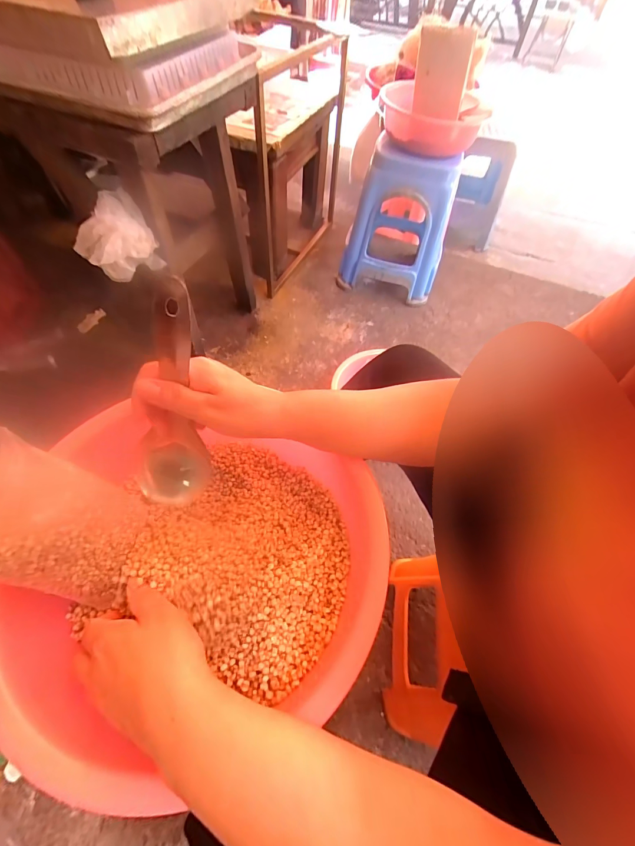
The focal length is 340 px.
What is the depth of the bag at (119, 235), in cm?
69.3
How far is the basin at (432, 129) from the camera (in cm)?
97.5
